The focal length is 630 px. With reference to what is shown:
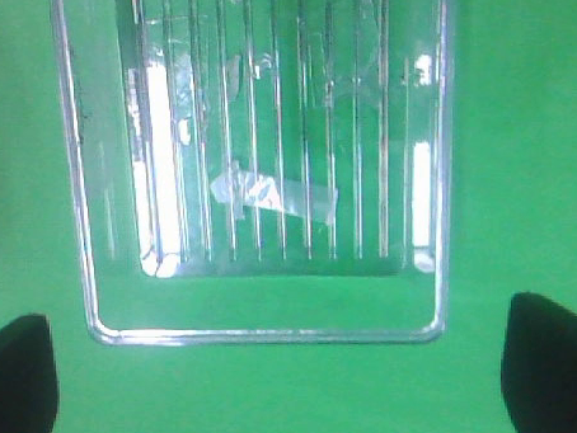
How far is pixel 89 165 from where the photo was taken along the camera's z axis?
278 millimetres

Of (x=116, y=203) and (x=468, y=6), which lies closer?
(x=468, y=6)

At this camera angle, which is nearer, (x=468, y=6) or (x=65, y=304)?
(x=468, y=6)

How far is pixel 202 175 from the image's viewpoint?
27.6 cm

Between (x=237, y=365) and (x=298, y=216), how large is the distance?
0.080m

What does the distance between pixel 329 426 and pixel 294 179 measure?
0.407ft

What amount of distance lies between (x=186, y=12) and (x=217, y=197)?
0.080m

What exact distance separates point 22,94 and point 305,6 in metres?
0.127

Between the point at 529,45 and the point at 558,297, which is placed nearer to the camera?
the point at 529,45

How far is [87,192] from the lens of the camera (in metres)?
0.282

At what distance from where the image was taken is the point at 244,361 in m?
0.305

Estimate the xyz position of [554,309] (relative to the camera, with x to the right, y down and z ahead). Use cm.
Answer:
(4.5, 1.6, 11.2)

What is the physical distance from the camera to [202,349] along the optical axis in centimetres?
30.4

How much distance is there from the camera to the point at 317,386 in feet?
1.009

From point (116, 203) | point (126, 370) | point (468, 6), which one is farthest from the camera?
point (126, 370)

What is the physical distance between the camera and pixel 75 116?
0.271 meters

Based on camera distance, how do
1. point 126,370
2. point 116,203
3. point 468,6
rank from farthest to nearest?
point 126,370
point 116,203
point 468,6

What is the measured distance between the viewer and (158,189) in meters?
0.279

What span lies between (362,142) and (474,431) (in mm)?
149

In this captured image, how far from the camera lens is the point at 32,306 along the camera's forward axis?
30.0 cm

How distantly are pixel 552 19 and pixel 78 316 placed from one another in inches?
9.62

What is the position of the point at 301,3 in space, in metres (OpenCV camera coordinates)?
(0.005, -0.087, 0.256)

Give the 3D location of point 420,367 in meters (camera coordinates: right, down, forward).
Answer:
(0.061, 0.070, 0.303)
